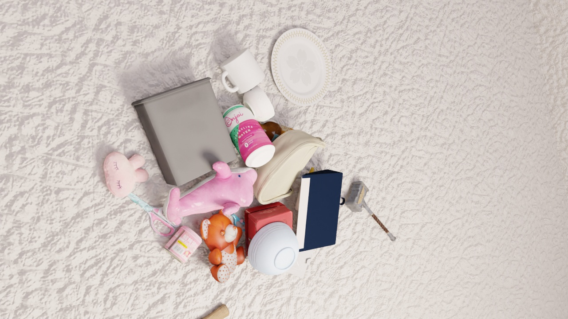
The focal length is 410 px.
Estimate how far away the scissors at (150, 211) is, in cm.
102.2
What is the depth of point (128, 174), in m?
0.94
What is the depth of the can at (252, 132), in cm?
109.3
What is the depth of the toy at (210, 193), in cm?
102.3
